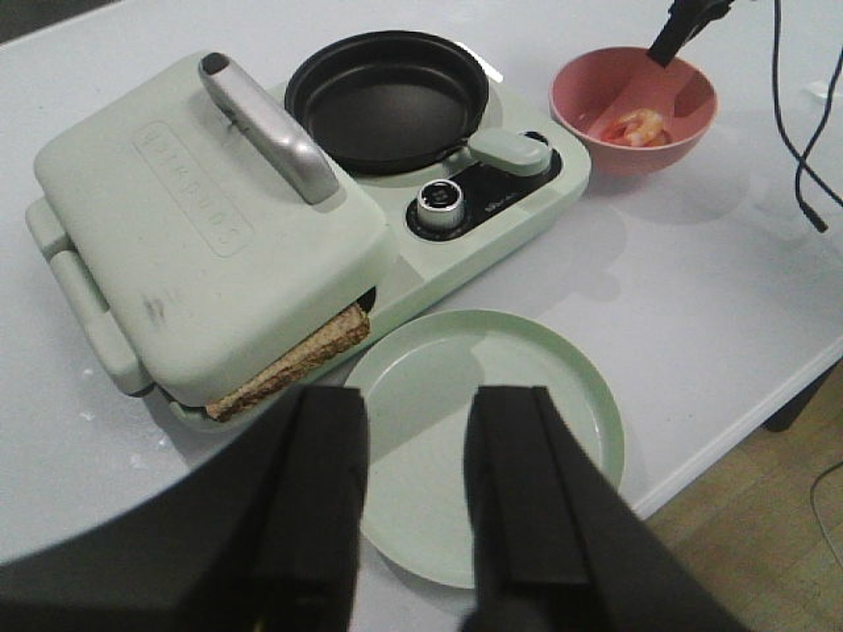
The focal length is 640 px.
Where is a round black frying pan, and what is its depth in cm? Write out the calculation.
Pixel: (390, 102)
Opposite edges: (285, 102), (486, 102)
Span in pixels = 486 - 285 = 201 px
True span ≈ 16.4 cm
Distance = focal length × true span / span in pixels = 640 × 16.4 / 201 = 52.2 cm
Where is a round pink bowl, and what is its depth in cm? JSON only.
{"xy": [586, 86], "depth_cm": 58.5}
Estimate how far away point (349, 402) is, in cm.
11.2
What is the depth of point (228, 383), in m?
0.369
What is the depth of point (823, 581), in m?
1.103
